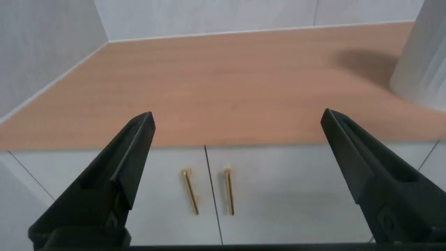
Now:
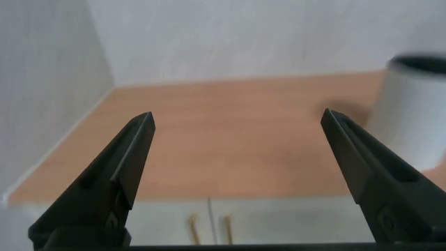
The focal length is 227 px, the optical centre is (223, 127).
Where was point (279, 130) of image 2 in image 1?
[290, 77]
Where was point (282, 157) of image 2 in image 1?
[294, 103]
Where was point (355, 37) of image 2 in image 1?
out of view
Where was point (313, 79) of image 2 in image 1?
[328, 33]
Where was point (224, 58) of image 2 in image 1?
[227, 8]
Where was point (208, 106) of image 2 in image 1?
[208, 57]
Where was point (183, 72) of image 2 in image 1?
[182, 26]
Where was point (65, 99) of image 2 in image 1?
[48, 47]
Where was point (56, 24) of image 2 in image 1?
out of view
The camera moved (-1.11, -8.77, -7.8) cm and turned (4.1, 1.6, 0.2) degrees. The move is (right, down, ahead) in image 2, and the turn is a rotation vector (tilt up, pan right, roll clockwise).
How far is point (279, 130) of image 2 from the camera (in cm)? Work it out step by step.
Match in image 1: (290, 77)
Lens distortion: small
Corrected for the turn = (290, 77) rotated by (-4.1, -1.6, -0.2) degrees = (282, 94)
Disparity in y = 94 - 130 = -36 px
Pixels from centre = 94 - 127 = -33 px
Depth = (focal length * move down - pixels from centre * move ahead) / disparity = (227 * (-8.77) - (-33) * (-7.8)) / (-36) = (-1990.79 - 257.4) / (-36) = -2248.19 / (-36) = 62.4 cm
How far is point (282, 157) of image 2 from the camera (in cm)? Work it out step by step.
Match in image 1: (294, 103)
Lens distortion: small
Corrected for the turn = (294, 103) rotated by (-4.1, -1.6, -0.2) degrees = (287, 119)
Disparity in y = 119 - 157 = -38 px
Pixels from centre = 119 - 127 = -8 px
Depth = (focal length * move down - pixels from centre * move ahead) / disparity = (227 * (-8.77) - (-8) * (-7.8)) / (-38) = (-1990.79 - 62.4) / (-38) = -2053.19 / (-38) = 54.0 cm
